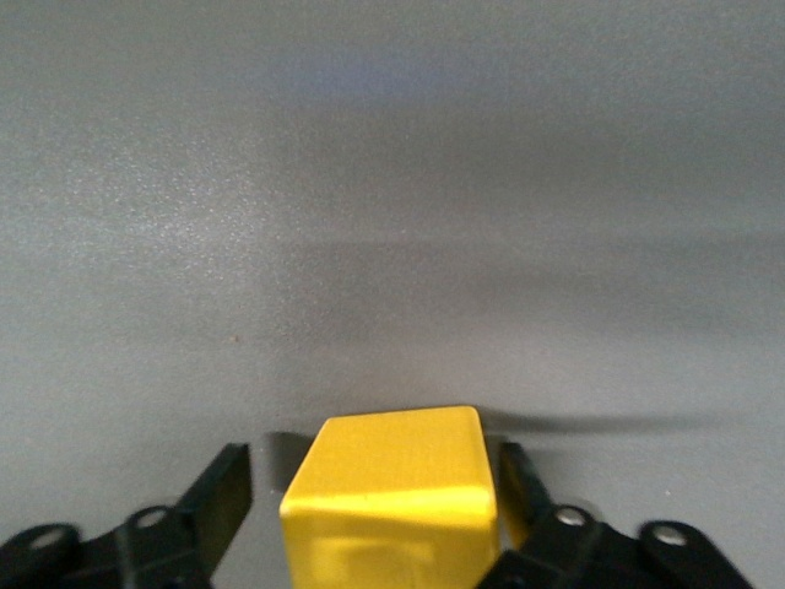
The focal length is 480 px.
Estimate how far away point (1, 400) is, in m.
0.16
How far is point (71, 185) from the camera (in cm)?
15.0
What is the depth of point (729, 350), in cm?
14.3
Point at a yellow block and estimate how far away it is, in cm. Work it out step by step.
Location: (388, 506)
Edge pixels: (280, 511), (494, 495)
Apparent size = √((494 − 280)² + (511 − 495)²) = 215 px
Physical size ≈ 4.8 cm
Depth = focal length × physical size / apparent size = 480 × 4.8 / 215 = 10.7 cm
